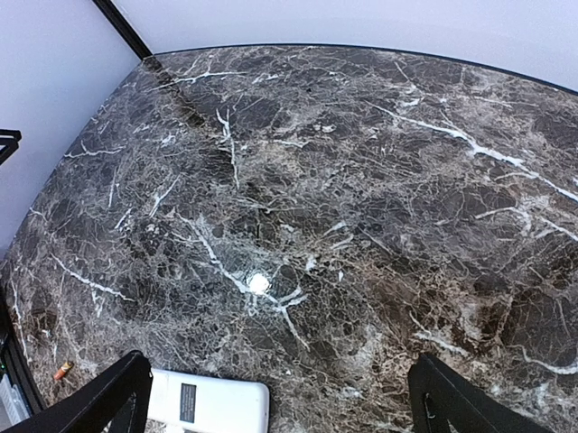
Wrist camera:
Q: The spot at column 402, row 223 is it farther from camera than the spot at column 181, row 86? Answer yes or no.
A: No.
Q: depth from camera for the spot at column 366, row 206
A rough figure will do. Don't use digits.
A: Twenty-nine centimetres.
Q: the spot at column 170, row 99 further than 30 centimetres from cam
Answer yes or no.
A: Yes.
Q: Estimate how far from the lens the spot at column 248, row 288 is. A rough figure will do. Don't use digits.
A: Twenty-nine centimetres.
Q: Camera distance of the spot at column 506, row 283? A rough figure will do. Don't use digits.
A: Twenty-one centimetres.
